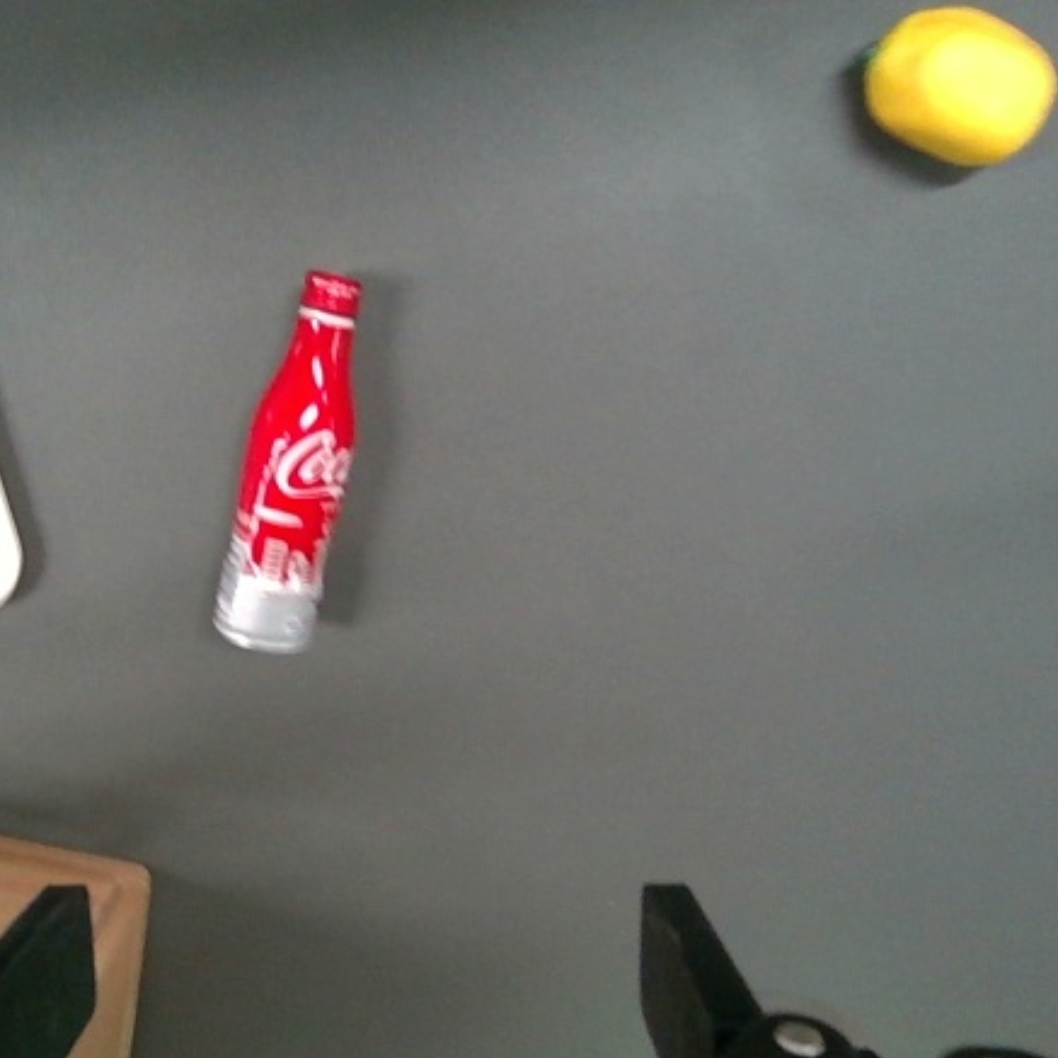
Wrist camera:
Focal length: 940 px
the bottle located at column 303, row 422 estimated length: 18.8cm.
the bottle located at column 303, row 422 width: 4.9cm.
